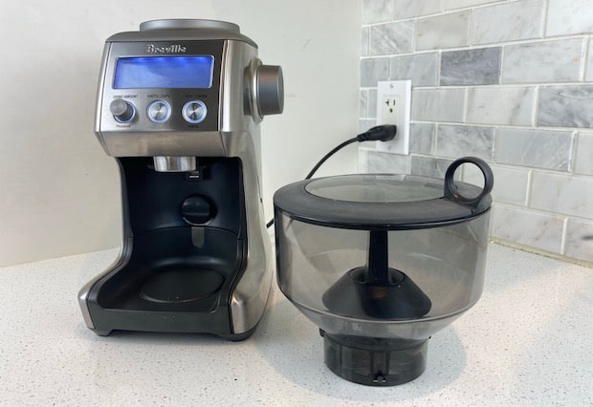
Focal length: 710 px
Input: What's the end-to-end length of the black hopper lid near column 386, row 199? Report lengths in centimeters. Roughly is fine.
Output: Around 15 cm.
Input: Which of these is closer to the viewer: the silver grinder top housing near column 213, row 103 or the grinder drip tray near column 174, row 271?
Output: The silver grinder top housing.
Input: For a 40 cm opening, is the silver grinder top housing near column 213, row 103 narrow enough?
Output: Yes.
Input: The black hopper lid near column 386, row 199 — depth? Report lengths in centimeters. Roughly is fine.
Output: Around 52 cm.
